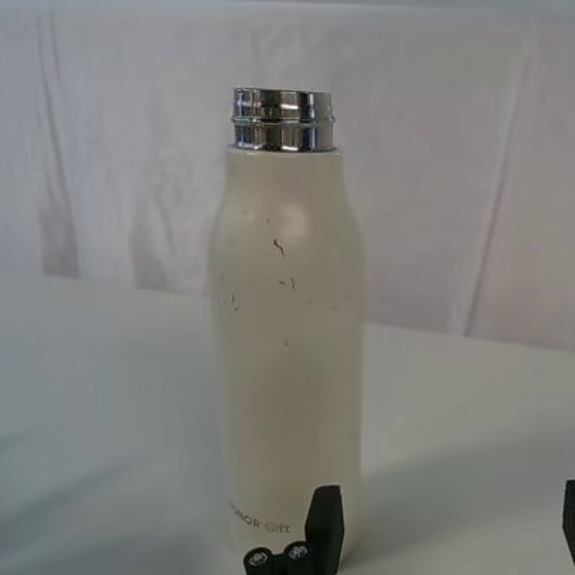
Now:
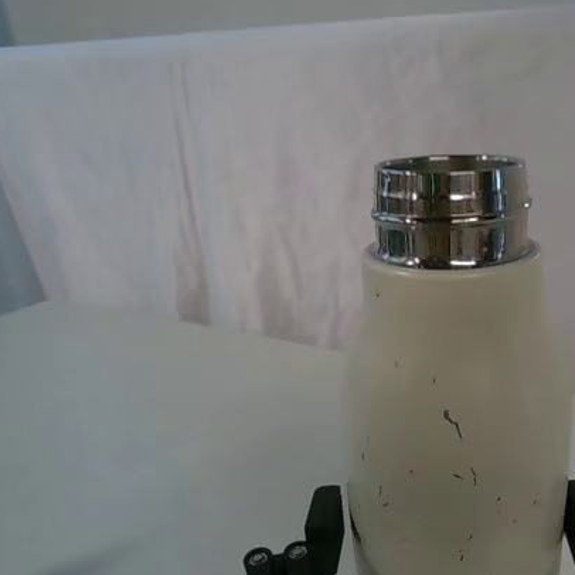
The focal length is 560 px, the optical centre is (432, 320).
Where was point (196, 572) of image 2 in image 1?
[83, 452]
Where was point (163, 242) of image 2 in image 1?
[27, 201]
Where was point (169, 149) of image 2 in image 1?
[34, 106]
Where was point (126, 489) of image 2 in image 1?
[7, 402]
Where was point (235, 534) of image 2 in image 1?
[118, 427]
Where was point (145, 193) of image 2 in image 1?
[6, 149]
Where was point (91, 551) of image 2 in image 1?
out of view
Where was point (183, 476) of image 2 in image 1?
[64, 391]
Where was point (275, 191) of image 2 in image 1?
[148, 153]
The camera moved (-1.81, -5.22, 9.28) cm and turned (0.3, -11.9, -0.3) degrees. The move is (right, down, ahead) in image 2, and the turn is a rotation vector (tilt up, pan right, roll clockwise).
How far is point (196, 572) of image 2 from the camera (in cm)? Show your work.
Match in image 1: (83, 452)
Lens distortion: small
Corrected for the turn = (83, 452) rotated by (-0.3, 11.9, 0.3) degrees = (227, 441)
Parallax in y = 441 - 572 = -131 px
Pixels from centre = 441 - 320 = 121 px
Depth = (focal length · move down - pixels from centre · move ahead) / parallax = (560 · (-5.22) - 121 · 9.28) / (-131) = (-2923.2 - 1122.88) / (-131) = -4046.08 / (-131) = 30.9 cm
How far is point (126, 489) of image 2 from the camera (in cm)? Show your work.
Match in image 1: (7, 402)
Lens distortion: small
Corrected for the turn = (7, 402) rotated by (-0.3, 11.9, 0.3) degrees = (167, 393)
Parallax in y = 393 - 489 = -96 px
Pixels from centre = 393 - 320 = 73 px
Depth = (focal length · move down - pixels from centre · move ahead) / parallax = (560 · (-5.22) - 73 · 9.28) / (-96) = (-2923.2 - 677.44) / (-96) = -3600.64 / (-96) = 37.5 cm
